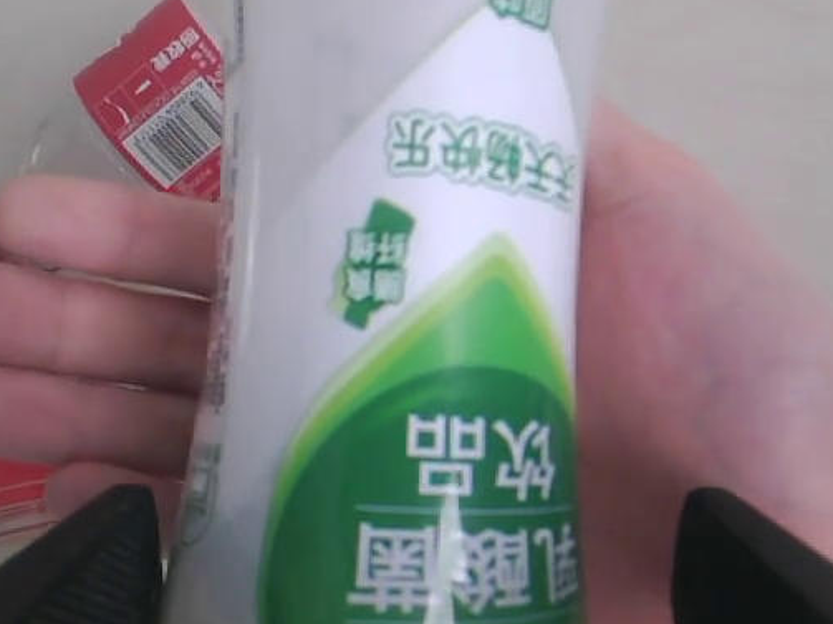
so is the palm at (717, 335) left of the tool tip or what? nope
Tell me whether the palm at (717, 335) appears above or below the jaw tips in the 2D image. above
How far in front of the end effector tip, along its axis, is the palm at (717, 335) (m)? around 0.017m
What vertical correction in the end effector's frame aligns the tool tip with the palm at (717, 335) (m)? 0.027m up
